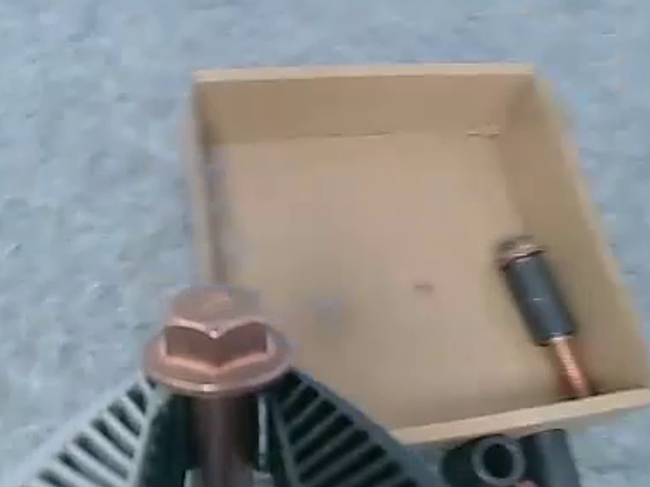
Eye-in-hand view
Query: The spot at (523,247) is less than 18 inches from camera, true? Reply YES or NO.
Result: YES.
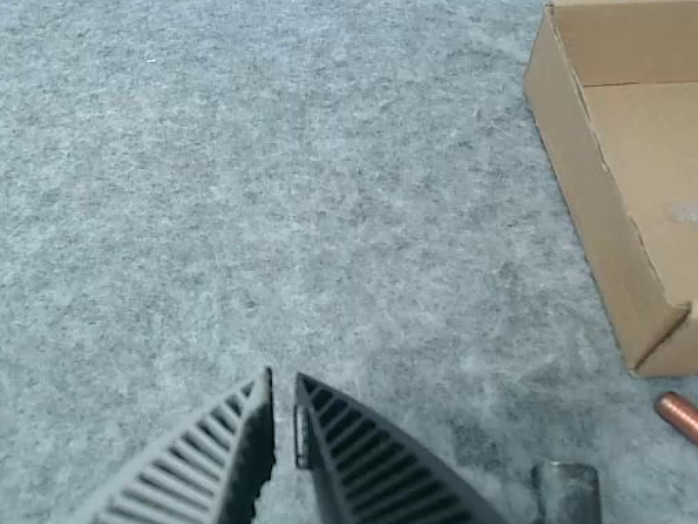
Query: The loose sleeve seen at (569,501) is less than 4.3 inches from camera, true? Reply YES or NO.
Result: NO.
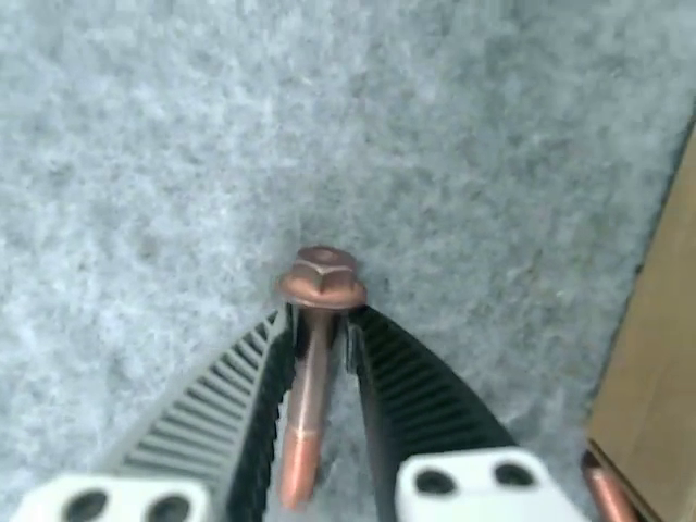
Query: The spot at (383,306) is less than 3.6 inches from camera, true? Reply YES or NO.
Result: NO.
